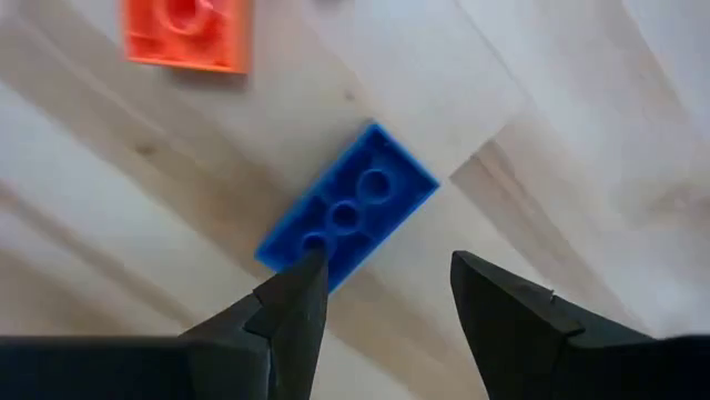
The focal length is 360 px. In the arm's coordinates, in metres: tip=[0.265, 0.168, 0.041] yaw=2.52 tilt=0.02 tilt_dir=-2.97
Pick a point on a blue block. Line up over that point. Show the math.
Blue block: at (350, 211)
Spot straight below the gripper: (387, 228)
Gap right in the image ≈ -0.014 m
Gap up in the image ≈ 0.006 m
Image right, in the arm's axes = (cos(yaw), sin(yaw)) = (cos(2.52), sin(2.52)) = (-0.813, 0.582)
Image up, in the arm's axes = (-sin(yaw), cos(yaw)) = (-0.582, -0.813)
Move = gap right · image right + gap up · image up = -0.014 · (-0.813, 0.582) + 0.006 · (-0.582, -0.813) = (0.008, -0.013) m
Target = tip + move = (0.265, 0.168) + (0.008, -0.013) = (0.273, 0.155) m
Distance to move = √(0.008² + (-0.013)²) = 0.015 m
Lined up already (within 0.02 m)? 0.015 < 0.02, so yes
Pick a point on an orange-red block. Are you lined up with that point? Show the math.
Orange-red block: at (186, 32)
Spot straight below the gripper: (387, 228)
Gap right in the image ≈ -0.062 m
Gap up in the image ≈ 0.065 m
Image right, in the arm's axes = (cos(yaw), sin(yaw)) = (cos(2.52), sin(2.52)) = (-0.813, 0.582)
Image up, in the arm's axes = (-sin(yaw), cos(yaw)) = (-0.582, -0.813)
Move = gap right · image right + gap up · image up = -0.062 · (-0.813, 0.582) + 0.065 · (-0.582, -0.813) = (0.013, -0.089) m
Target = tip + move = (0.265, 0.168) + (0.013, -0.089) = (0.278, 0.079) m
Distance to move = √(0.013² + (-0.089)²) = 0.090 m
Lined up (within 0.02 m)? 0.090 ≥ 0.02, so no
